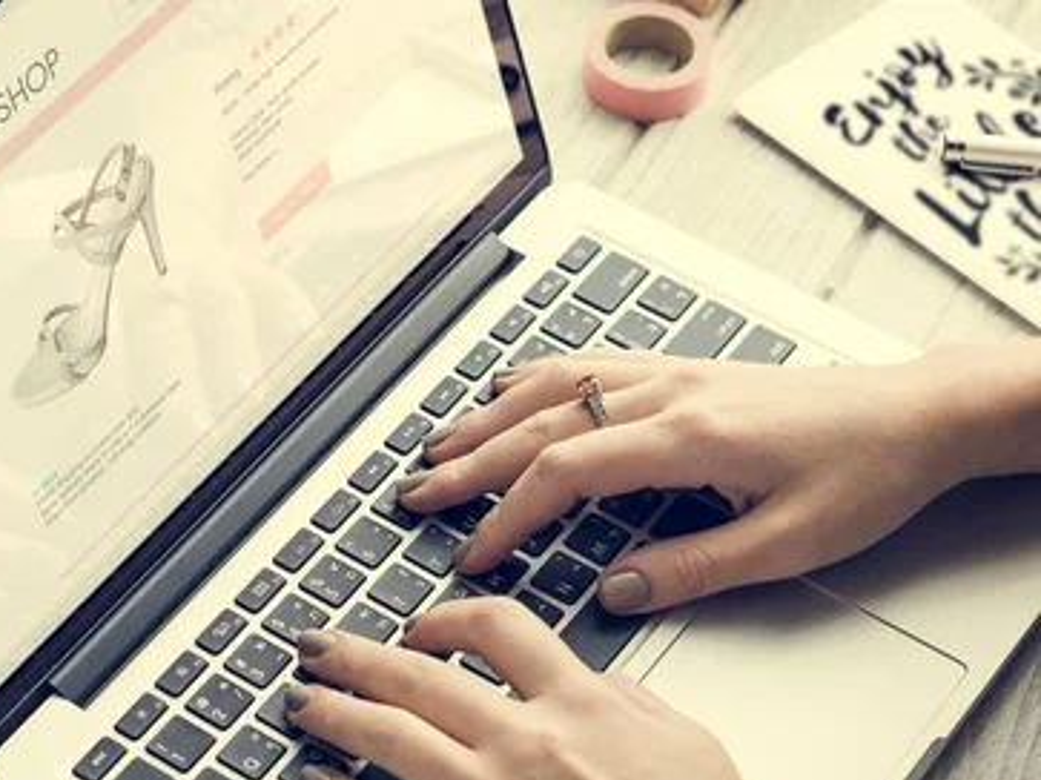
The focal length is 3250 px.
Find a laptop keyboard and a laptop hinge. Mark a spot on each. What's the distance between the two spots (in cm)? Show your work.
Laptop keyboard: pixel (385, 583), depth ~ 102.4 cm
Laptop hinge: pixel (282, 468), depth ~ 104.6 cm
Offset across the image ~ 4.9 cm
Depth offset = 104.6 - 102.4 = 2.2 cm
Total distance = sqrt(offset across the image**2 + depth offset**2) = sqrt(4.9**2 + 2.2**2) = 5.4 cm
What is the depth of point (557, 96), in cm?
118.2
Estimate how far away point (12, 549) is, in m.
0.97
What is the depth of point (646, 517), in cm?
104.0
